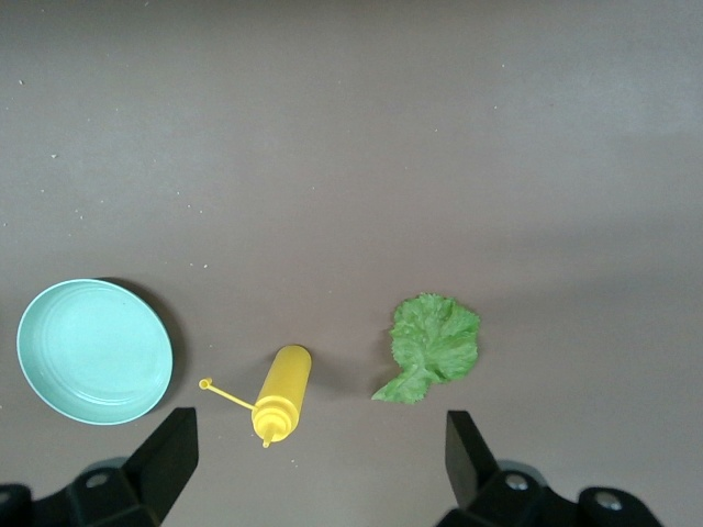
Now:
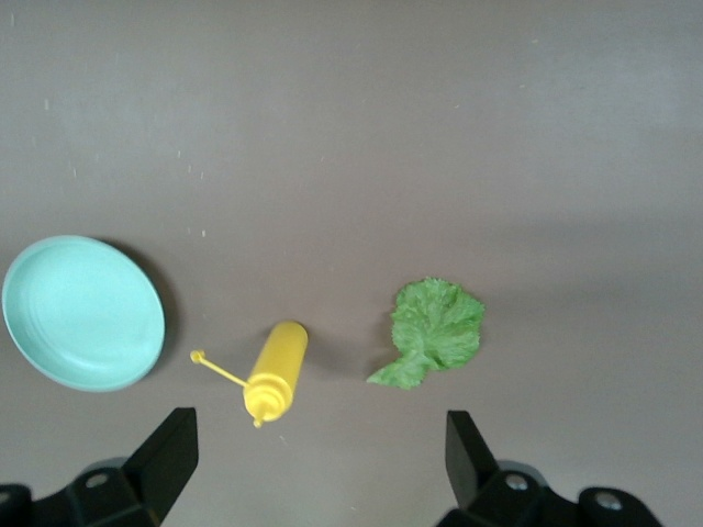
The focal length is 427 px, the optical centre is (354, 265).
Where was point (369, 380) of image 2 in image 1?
[374, 397]
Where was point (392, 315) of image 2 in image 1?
[391, 332]
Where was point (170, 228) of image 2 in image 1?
[173, 264]
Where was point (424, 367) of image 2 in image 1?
[426, 380]
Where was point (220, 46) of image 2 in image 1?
[211, 91]
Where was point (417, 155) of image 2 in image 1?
[403, 178]
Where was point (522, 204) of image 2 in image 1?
[506, 217]
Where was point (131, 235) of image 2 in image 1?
[136, 273]
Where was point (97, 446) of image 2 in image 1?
hidden
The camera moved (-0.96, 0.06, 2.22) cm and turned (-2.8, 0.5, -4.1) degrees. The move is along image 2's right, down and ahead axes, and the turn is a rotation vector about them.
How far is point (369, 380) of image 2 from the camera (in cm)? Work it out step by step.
Same point in image 1: (374, 397)
Lens distortion: small
With the camera's turn undone = (374, 397) rotated by (2.8, -0.5, 4.1) degrees = (361, 375)
Disparity in x = 361 − 369 = -8 px, too small to triangulate
Estimated depth ≈ 55.1 cm
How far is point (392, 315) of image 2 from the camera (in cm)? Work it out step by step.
Same point in image 1: (391, 332)
Lens distortion: small
With the camera's turn undone = (391, 332) rotated by (2.8, -0.5, 4.1) degrees = (383, 313)
Disparity in x = 383 − 392 = -9 px, too small to triangulate
Estimated depth ≈ 52.3 cm
